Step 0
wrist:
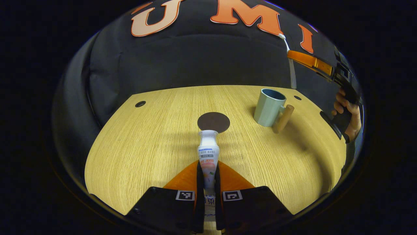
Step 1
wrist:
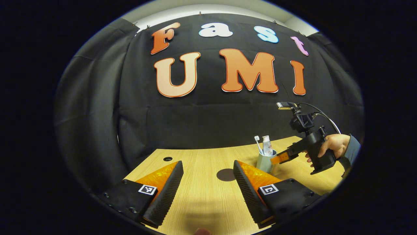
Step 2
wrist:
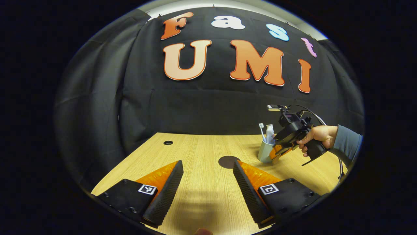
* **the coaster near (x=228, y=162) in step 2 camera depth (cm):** 41
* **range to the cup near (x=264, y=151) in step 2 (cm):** 38
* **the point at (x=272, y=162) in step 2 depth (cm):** 36
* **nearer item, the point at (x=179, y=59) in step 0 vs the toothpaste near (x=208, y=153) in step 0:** toothpaste near (x=208, y=153) in step 0
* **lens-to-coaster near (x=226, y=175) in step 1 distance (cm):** 39
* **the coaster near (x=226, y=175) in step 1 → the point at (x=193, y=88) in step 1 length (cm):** 54
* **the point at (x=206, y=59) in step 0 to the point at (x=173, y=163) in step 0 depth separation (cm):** 23
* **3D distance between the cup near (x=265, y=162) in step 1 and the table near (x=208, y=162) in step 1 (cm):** 29
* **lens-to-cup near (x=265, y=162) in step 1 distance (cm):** 36
